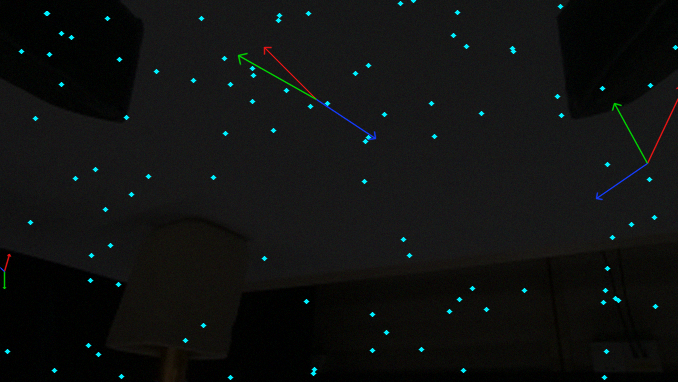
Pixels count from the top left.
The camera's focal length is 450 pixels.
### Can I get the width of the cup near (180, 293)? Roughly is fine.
roughly 96 millimetres

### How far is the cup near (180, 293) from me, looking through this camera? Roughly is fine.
roughly 373 millimetres

